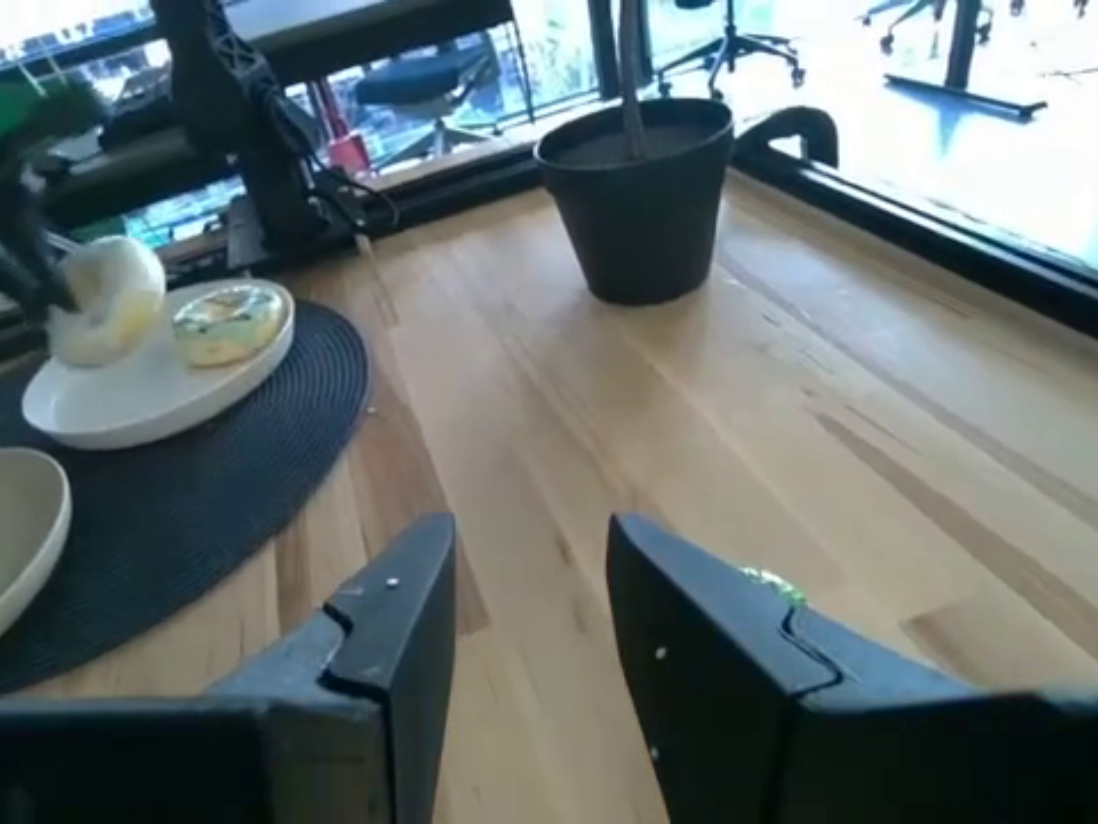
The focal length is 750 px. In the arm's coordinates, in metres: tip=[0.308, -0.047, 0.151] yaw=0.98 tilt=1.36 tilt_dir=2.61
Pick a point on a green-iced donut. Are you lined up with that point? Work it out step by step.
Green-iced donut: at (234, 321)
Spot straight below the gripper: below the image
Error right in the image ~ -0.205 m
Error up in the image ~ 0.380 m
Image right, in the arm's axes = (cos(yaw), sin(yaw)) = (cos(0.98), sin(0.98)) = (0.557, 0.830)
Image up, in the arm's axes = (-sin(yaw), cos(yaw)) = (-0.830, 0.557)
Move = error right * image right + error up * image up = -0.205 * (0.557, 0.830) + 0.380 * (-0.830, 0.557) = (-0.430, 0.042) m
New position = tip + move = (0.308, -0.047) + (-0.430, 0.042) = (-0.122, -0.005) m
Length of the move = sqrt((-0.430)**2 + 0.042**2) = 0.432 m
Lined up (within 0.02 m)? 0.432 >= 0.02, so no
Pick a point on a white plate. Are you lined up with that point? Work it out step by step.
White plate: at (140, 410)
Spot straight below the gripper: below the image
Error right in the image ~ -0.272 m
Error up in the image ~ 0.334 m
Image right, in the arm's axes = (cos(yaw), sin(yaw)) = (cos(0.98), sin(0.98)) = (0.557, 0.830)
Image up, in the arm's axes = (-sin(yaw), cos(yaw)) = (-0.830, 0.557)
Move = error right * image right + error up * image up = -0.272 * (0.557, 0.830) + 0.334 * (-0.830, 0.557) = (-0.429, -0.040) m
New position = tip + move = (0.308, -0.047) + (-0.429, -0.040) = (-0.121, -0.087) m
Length of the move = sqrt((-0.429)**2 + (-0.040)**2) = 0.431 m
Lined up (within 0.02 m)? 0.431 >= 0.02, so no
